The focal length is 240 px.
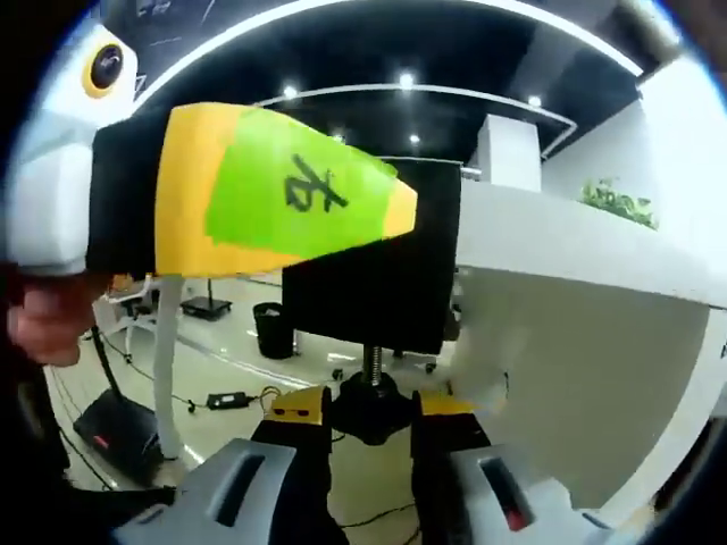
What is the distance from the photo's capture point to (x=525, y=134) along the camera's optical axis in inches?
95.23

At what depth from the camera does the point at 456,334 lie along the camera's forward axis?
938 mm

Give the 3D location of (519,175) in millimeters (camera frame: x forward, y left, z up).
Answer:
(2535, -1906, 1271)

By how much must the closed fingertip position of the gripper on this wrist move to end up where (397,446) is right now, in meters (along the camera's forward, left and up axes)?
(0.604, -0.076, -0.606)

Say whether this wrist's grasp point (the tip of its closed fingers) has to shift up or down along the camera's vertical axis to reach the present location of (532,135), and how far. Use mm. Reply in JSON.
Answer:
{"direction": "up", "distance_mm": 1967}

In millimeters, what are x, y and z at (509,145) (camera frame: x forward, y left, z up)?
(2493, -1799, 1683)

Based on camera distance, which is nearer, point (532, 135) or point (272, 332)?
point (272, 332)

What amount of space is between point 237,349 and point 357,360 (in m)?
0.772

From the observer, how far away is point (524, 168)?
2.508 meters

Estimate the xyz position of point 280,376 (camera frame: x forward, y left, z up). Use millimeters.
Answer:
(1114, 496, -550)

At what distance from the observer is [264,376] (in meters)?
1.081

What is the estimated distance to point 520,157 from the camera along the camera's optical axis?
2491 millimetres

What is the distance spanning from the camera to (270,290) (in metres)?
2.808

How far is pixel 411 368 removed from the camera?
1.345m

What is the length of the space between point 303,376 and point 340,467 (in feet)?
2.020

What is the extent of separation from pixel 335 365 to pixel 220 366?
0.678 metres

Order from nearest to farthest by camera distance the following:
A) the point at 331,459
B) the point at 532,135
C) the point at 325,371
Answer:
the point at 331,459 → the point at 325,371 → the point at 532,135

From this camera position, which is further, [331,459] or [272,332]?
[272,332]

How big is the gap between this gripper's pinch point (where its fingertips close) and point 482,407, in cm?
81.1

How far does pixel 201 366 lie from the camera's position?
1001mm

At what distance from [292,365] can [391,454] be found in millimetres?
778

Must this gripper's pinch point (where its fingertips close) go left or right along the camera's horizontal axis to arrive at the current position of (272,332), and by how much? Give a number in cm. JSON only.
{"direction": "left", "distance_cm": 59.8}

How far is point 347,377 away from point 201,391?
0.776 metres

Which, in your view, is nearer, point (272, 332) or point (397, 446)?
point (397, 446)

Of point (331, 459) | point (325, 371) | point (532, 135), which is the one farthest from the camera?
point (532, 135)

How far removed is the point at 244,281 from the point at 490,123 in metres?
4.069

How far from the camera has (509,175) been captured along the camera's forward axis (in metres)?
2.561
